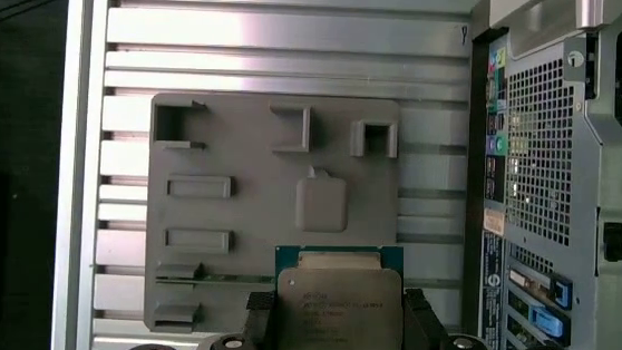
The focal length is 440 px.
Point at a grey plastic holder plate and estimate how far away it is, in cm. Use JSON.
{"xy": [253, 173], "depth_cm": 38.6}
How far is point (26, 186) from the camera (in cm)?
123.7
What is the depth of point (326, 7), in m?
0.396
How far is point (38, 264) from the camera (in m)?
1.228
